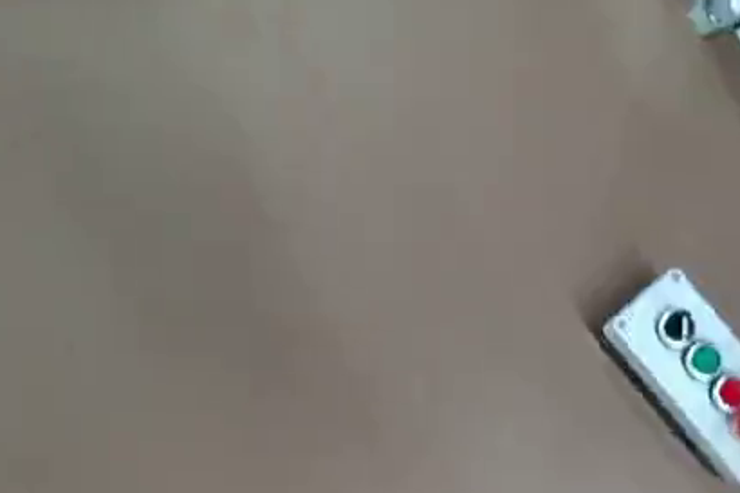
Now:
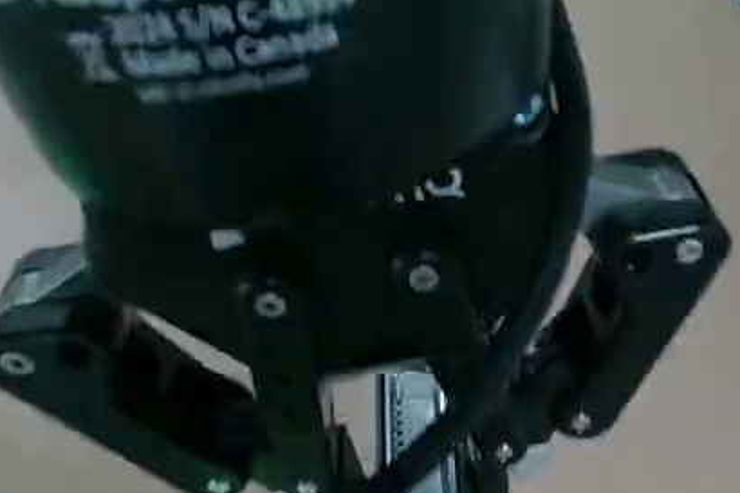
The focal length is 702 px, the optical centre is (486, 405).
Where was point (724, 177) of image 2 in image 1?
out of view
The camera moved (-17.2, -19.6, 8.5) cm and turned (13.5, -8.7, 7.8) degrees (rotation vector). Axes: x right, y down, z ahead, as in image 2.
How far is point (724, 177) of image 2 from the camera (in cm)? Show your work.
Same point in image 1: out of view, so can't triangulate
Estimated depth ~ 62.0 cm
